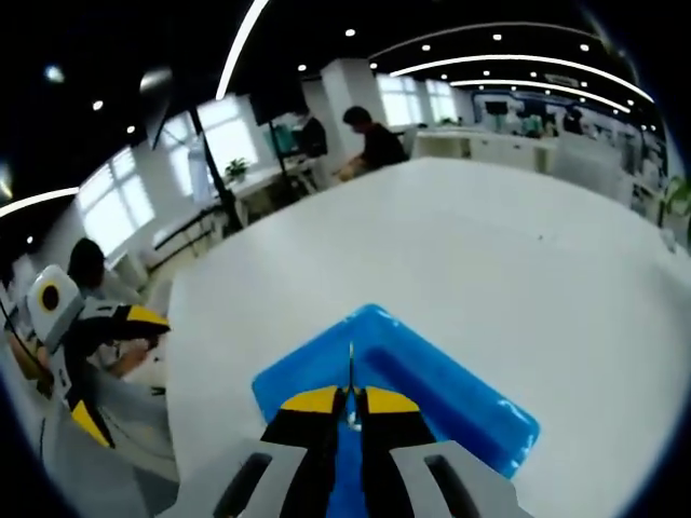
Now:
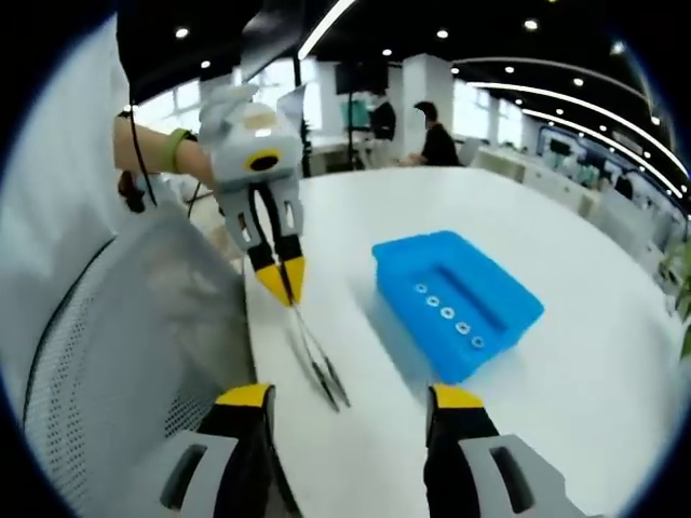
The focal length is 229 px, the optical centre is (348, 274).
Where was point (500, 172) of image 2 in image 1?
[445, 153]
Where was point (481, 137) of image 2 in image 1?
[417, 122]
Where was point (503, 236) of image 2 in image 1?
[465, 249]
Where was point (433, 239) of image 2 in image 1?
[346, 326]
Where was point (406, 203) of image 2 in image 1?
[332, 241]
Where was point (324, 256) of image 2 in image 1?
[232, 364]
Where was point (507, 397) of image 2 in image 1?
out of view
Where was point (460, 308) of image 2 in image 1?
hidden
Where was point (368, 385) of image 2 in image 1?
out of view
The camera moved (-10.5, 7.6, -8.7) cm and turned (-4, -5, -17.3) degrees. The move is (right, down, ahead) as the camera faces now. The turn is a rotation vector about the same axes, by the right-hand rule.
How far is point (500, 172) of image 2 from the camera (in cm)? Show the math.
Match in image 1: (445, 153)
Lens distortion: too large to triangulate
Depth by eye ≈ 259.0 cm
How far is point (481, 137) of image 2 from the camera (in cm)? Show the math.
Match in image 1: (417, 122)
Lens distortion: too large to triangulate
Depth by eye ≈ 362.8 cm
